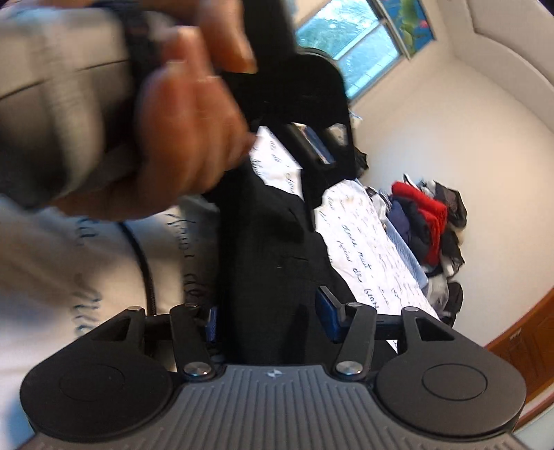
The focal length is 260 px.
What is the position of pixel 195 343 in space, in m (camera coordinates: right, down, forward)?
(-0.023, 0.031, 0.067)

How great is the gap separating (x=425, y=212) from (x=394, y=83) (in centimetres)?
163.1

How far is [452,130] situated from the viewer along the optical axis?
2045mm

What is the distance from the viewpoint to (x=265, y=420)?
0.135 feet

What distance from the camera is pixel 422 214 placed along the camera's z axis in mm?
1630

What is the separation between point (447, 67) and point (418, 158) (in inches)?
53.61

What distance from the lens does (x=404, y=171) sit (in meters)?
2.357

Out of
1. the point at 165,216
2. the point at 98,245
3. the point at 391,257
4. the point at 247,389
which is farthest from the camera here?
the point at 391,257

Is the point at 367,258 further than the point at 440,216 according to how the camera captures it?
No

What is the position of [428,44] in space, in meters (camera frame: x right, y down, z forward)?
(1.738, -2.152, 1.958)

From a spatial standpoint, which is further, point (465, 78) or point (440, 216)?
point (465, 78)

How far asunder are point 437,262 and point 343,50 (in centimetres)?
202.6

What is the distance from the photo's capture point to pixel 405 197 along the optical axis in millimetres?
1807

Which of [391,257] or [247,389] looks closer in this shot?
[247,389]

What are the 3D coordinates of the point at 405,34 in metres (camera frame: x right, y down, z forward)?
(1.352, -2.078, 1.828)

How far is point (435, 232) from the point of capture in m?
1.625

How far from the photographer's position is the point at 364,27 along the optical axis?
174.6cm

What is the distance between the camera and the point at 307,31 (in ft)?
5.478

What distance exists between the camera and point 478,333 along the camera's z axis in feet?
5.366

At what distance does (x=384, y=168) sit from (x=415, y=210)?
100.3 centimetres

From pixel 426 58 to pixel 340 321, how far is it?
3.347 meters

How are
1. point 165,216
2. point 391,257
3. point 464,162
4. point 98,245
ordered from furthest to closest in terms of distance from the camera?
point 464,162, point 391,257, point 165,216, point 98,245

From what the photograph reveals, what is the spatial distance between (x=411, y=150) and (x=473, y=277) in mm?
1407
